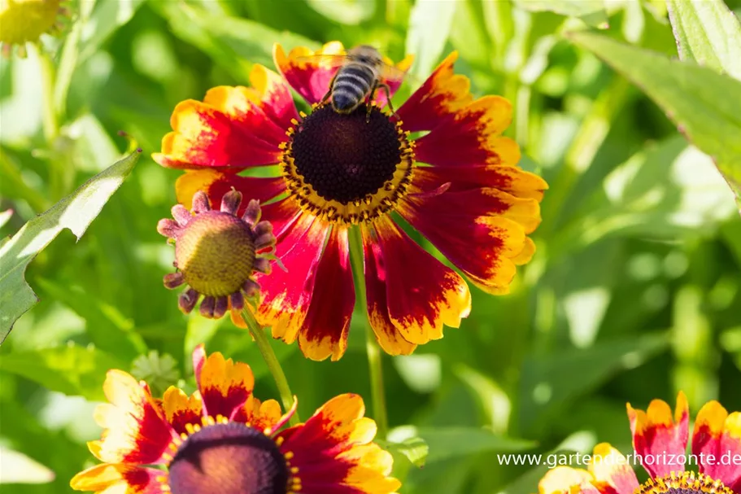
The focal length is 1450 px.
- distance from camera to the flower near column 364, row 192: 9 inches
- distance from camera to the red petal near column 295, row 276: 9 inches
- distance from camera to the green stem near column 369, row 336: 9 inches
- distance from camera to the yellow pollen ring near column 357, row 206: 9 inches
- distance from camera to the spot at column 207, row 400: 8 inches
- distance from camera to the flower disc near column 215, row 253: 8 inches
